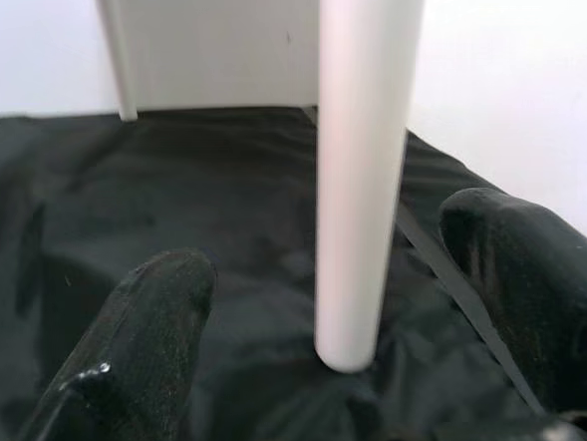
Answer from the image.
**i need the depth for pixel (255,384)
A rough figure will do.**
6 inches

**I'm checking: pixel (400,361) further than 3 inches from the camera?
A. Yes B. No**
A.

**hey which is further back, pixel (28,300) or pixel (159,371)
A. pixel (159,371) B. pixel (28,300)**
B.

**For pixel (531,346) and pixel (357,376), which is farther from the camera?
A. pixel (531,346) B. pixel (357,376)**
B.

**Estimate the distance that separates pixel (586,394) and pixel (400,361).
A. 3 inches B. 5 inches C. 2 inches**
B.

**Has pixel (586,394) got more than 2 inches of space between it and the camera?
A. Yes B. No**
A.

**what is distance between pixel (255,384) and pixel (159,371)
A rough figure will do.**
4 inches

